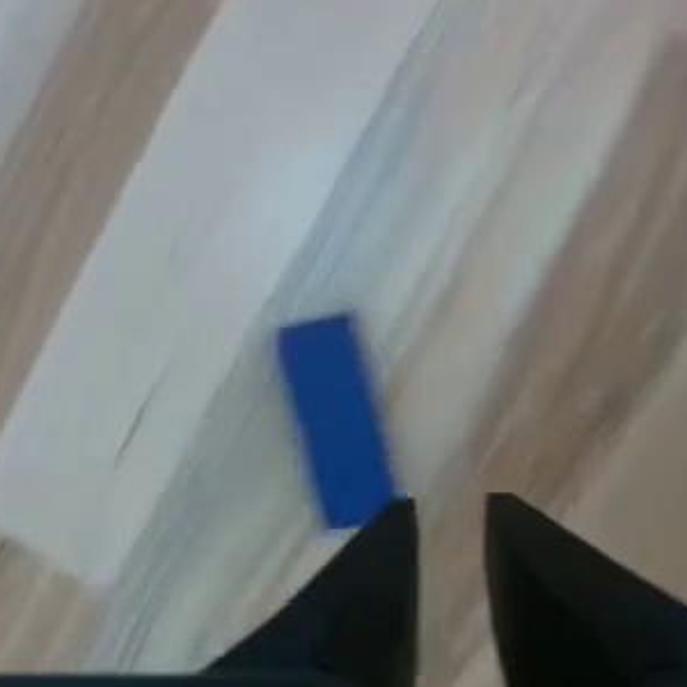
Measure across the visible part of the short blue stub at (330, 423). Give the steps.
Physical span ≈ 2.1 cm
Endpoints: (295, 434), (379, 410)
Apparent span = √((379 − 295)² + (434 − 410)²) = 87 px
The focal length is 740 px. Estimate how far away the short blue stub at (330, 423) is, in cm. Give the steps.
Distance = focal length × physical span / apparent span = 740 × 2.1 / 87 = 17.9 cm
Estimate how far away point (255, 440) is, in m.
0.18
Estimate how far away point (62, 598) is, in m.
0.19
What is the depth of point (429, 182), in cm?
17.2
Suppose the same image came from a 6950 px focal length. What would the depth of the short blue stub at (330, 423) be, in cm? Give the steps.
Distance = focal length × physical span / apparent span = 6950 × 2.1 / 87 = 167.8 cm
